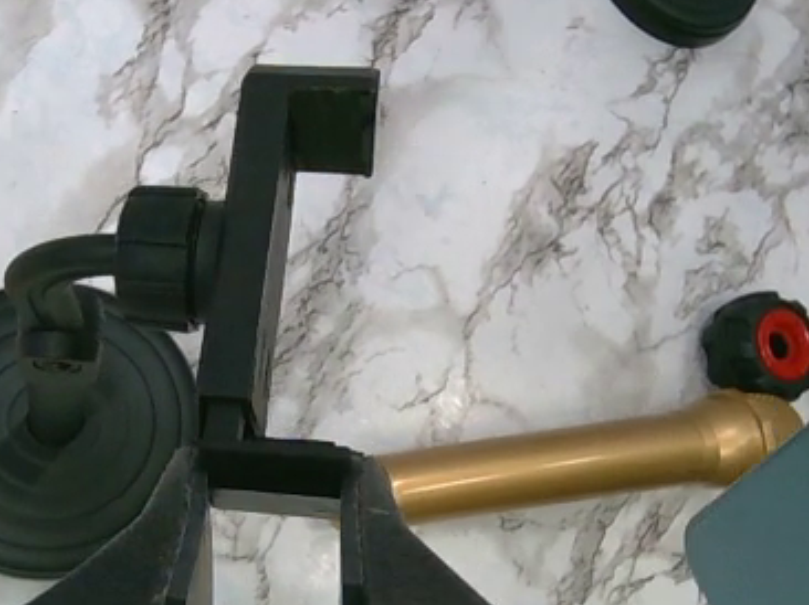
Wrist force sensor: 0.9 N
> From the fingertips, how far forward (along the gripper axis) is the black phone stand located at x=275, y=248?
about 2.9 centimeters
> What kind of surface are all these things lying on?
A white and grey marble-patterned surface
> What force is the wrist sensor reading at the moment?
The wrist force sensor reads 0.9 N.
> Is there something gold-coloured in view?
Yes, there is.
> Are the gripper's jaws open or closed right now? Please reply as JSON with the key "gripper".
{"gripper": "open"}
